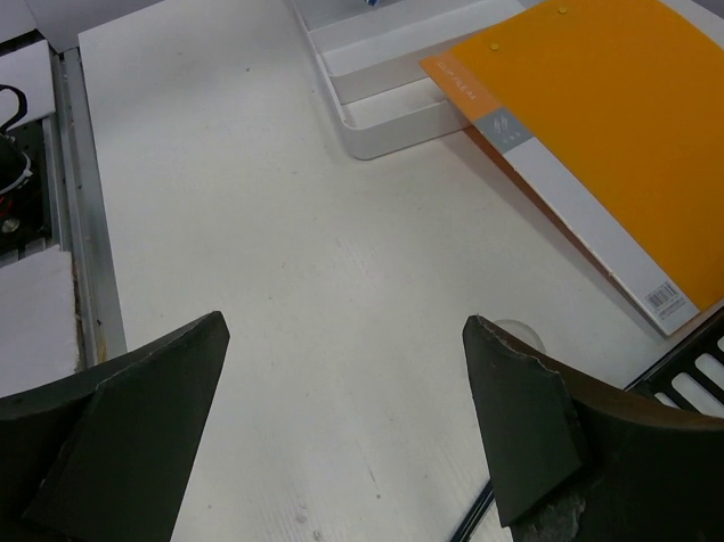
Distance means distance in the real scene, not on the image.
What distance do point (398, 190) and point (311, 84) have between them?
0.655 feet

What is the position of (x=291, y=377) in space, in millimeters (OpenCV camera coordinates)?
(-56, 85, 355)

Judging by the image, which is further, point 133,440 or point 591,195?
point 591,195

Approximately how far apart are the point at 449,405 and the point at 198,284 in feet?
0.81

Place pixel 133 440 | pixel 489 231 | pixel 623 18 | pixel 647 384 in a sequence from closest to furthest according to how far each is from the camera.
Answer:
pixel 133 440, pixel 647 384, pixel 489 231, pixel 623 18

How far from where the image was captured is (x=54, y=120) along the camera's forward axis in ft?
1.90

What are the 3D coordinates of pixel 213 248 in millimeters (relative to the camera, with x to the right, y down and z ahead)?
(-143, -21, 431)

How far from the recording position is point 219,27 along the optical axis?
0.63 meters

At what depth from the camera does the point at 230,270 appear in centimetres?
41.5

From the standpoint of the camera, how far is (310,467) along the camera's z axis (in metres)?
0.32

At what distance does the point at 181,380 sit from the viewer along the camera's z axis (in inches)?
4.47

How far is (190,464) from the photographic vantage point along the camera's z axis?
121 mm

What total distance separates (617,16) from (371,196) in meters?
0.30

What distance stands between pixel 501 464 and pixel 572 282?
0.28 metres

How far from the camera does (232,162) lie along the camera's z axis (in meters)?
0.49

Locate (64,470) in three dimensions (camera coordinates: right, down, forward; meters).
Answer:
(-0.047, 0.031, 0.069)

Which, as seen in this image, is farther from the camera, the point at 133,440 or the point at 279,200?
the point at 279,200

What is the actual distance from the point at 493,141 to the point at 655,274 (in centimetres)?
16.5

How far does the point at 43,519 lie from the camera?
68 millimetres

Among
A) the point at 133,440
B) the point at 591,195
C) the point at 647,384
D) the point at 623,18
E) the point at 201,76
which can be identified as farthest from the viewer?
the point at 201,76

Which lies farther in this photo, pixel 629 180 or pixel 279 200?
pixel 279 200

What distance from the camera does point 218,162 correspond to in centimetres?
49.1

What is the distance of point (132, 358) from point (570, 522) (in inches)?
3.78
